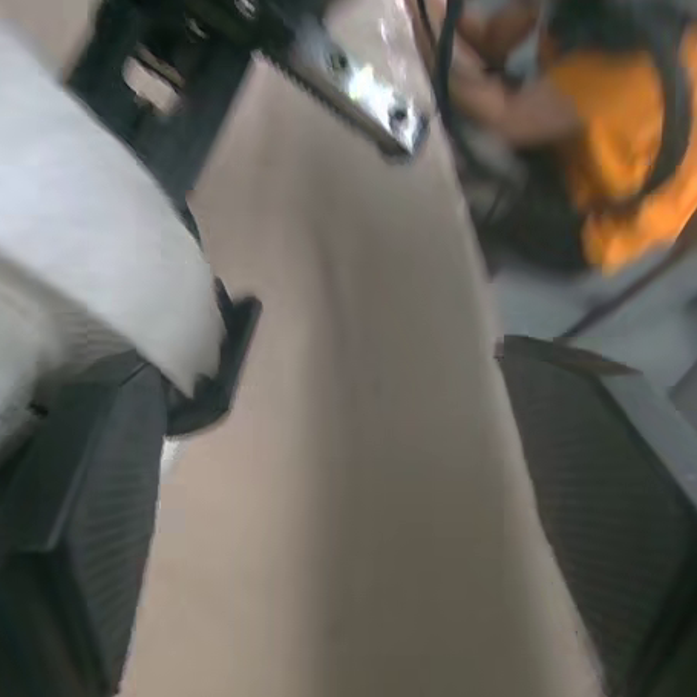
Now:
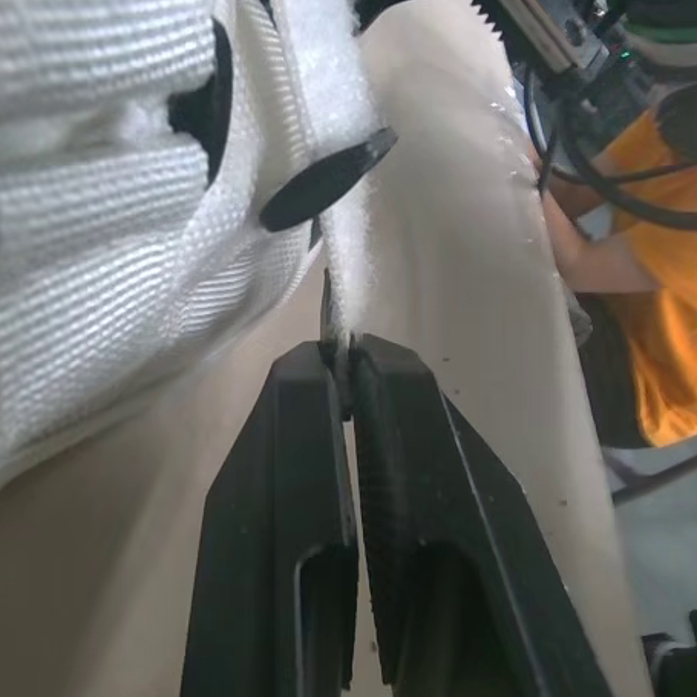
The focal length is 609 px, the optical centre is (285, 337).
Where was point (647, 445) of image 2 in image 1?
[600, 275]
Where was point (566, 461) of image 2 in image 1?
[492, 396]
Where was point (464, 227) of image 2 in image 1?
[370, 194]
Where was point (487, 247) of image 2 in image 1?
[395, 205]
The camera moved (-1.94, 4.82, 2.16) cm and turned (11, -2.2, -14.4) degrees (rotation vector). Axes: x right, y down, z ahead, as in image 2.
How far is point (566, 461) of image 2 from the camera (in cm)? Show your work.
Match in image 1: (492, 396)
Lens distortion: small
Corrected for the turn = (492, 396) rotated by (-11, 2.2, 14.4) degrees = (491, 575)
Shift in y = 575 - 461 = 114 px
Pixels from centre = 575 - 337 = 238 px
Depth = (focal length * move down - pixels from centre * move ahead) / shift = (609 * 4.82 - 238 * 2.16) / 114 = (2935.38 - 514.08) / 114 = 2421.3 / 114 = 21.2 cm
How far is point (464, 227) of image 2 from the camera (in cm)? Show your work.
Match in image 1: (370, 194)
Lens distortion: small
Corrected for the turn = (370, 194) rotated by (-11, 2.2, 14.4) degrees = (410, 340)
Shift in y = 340 - 227 = 113 px
Pixels from centre = 340 - 337 = 3 px
Depth = (focal length * move down - pixels from centre * move ahead) / shift = (609 * 4.82 - 3 * 2.16) / 113 = (2935.38 - 6.48) / 113 = 2928.9 / 113 = 25.9 cm
